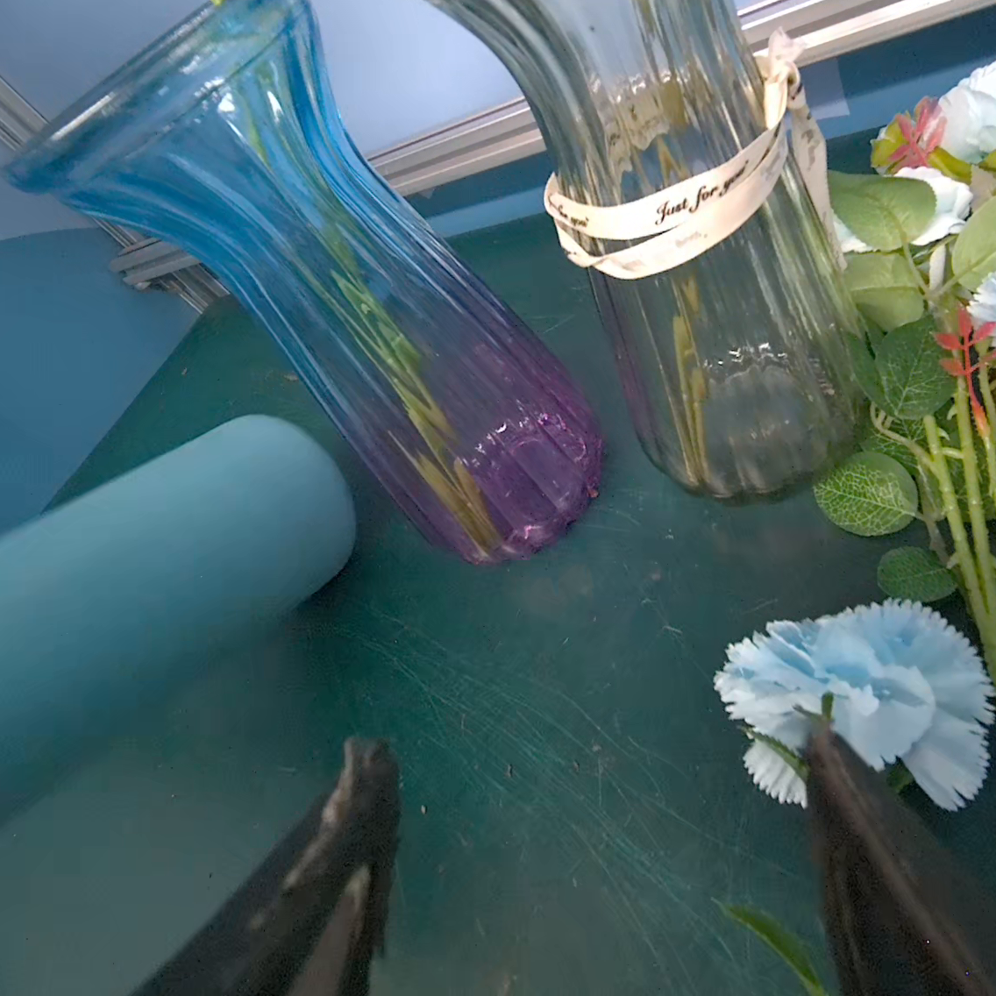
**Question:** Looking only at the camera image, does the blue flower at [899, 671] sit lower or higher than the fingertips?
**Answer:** The blue flower at [899, 671] is higher in the camera image.

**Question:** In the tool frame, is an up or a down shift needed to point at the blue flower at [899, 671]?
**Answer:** You'd move down.

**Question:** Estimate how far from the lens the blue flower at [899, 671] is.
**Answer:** About 15.4 cm.

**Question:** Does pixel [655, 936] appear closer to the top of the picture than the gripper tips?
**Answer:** No.

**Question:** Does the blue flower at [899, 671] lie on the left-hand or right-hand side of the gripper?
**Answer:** The answer is right.

